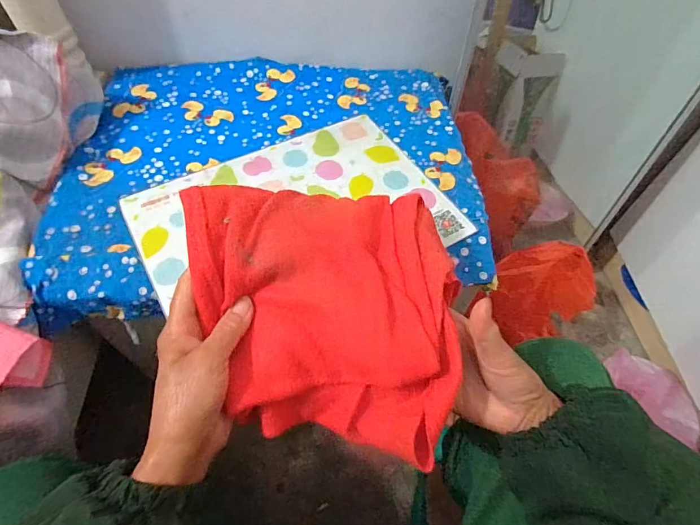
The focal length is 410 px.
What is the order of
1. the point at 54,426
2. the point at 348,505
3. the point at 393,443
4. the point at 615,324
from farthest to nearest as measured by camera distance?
the point at 615,324 → the point at 348,505 → the point at 54,426 → the point at 393,443

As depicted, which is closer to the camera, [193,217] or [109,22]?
[193,217]

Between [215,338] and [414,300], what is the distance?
15.0 cm

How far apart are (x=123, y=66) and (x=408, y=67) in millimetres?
449

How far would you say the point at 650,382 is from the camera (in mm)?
842

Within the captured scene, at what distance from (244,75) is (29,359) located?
1.555 ft

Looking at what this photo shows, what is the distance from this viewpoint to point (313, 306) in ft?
1.012

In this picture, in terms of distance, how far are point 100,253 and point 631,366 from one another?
3.213 feet

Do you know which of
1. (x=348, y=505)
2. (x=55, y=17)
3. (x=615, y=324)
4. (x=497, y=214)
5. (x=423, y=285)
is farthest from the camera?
(x=615, y=324)

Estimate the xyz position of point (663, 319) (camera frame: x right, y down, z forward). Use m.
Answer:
(0.662, 0.120, 0.862)

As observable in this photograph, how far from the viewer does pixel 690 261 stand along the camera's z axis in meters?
0.804

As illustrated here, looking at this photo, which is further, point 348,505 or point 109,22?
point 348,505

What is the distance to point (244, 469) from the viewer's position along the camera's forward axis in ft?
2.477

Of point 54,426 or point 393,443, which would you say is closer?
point 393,443

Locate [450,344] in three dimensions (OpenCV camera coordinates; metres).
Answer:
(0.075, 0.061, 0.306)

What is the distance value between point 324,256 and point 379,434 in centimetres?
13.8

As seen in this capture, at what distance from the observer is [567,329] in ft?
3.211

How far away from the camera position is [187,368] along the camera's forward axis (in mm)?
274

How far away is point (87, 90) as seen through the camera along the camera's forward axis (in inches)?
21.15

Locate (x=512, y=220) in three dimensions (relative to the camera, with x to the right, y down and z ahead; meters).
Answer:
(0.358, -0.092, 0.895)

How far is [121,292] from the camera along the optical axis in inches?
16.90

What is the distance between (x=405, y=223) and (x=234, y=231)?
145mm

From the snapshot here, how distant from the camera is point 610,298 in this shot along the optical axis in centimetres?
103.6
